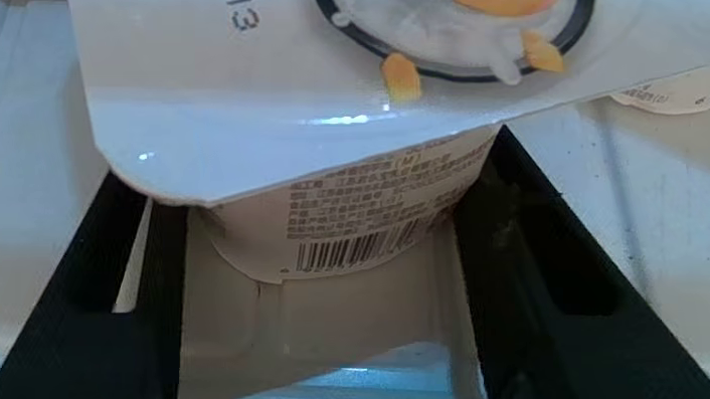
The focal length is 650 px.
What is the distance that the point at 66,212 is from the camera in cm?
30.8

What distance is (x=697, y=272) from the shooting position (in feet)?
1.066

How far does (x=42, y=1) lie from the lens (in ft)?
1.150

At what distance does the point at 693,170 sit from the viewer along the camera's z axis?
0.353 m

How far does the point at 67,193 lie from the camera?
0.313 metres

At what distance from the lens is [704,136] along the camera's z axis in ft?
1.204

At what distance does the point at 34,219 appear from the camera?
307 mm

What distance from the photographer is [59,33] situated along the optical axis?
34.3 centimetres
